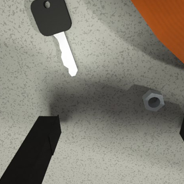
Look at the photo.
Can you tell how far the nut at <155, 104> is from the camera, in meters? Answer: 0.114 m.
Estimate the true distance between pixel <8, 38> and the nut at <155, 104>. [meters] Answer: 0.109 m.
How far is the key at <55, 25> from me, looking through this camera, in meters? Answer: 0.102 m.
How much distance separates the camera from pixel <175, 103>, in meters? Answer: 0.115 m.
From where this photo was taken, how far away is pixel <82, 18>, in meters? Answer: 0.101 m.
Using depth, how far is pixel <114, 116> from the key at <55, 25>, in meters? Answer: 0.075 m.
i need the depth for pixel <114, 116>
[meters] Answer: 0.125 m.
